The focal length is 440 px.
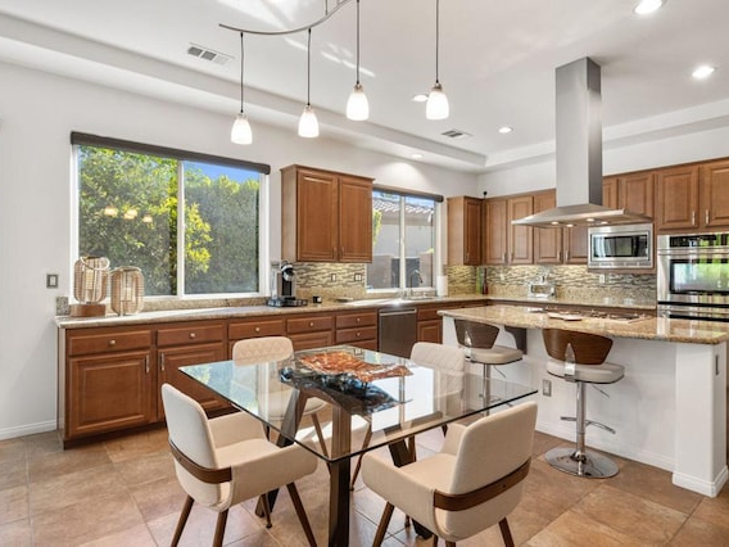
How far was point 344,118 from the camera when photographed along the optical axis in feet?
15.9

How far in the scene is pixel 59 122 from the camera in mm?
3623

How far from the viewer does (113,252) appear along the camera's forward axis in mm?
3934

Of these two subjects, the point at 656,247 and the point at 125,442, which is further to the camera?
the point at 656,247

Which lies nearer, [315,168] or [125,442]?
[125,442]

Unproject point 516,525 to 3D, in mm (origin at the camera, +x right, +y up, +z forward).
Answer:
(777, -1285, 2236)

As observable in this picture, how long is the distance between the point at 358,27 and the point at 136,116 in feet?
7.37

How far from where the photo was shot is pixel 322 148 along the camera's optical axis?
5.24m

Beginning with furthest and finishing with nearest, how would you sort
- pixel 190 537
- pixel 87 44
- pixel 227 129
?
pixel 227 129 → pixel 87 44 → pixel 190 537

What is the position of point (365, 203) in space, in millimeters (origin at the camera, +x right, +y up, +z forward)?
(12, 832, 5243)

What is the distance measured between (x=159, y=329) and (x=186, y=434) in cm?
212

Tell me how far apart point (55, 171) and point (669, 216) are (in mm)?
5844

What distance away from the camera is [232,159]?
4.50m

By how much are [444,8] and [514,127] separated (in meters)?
2.73

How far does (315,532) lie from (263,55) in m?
3.31

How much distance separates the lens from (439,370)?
8.38 ft

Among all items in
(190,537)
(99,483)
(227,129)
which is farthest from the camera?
(227,129)

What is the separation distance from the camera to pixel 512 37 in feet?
10.5

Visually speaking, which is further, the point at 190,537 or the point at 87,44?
the point at 87,44

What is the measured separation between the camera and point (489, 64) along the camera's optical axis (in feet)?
11.9

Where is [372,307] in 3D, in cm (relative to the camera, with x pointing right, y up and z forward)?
(10, -37, 487)

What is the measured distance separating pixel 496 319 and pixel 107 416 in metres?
3.01

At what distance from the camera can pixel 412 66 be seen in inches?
144
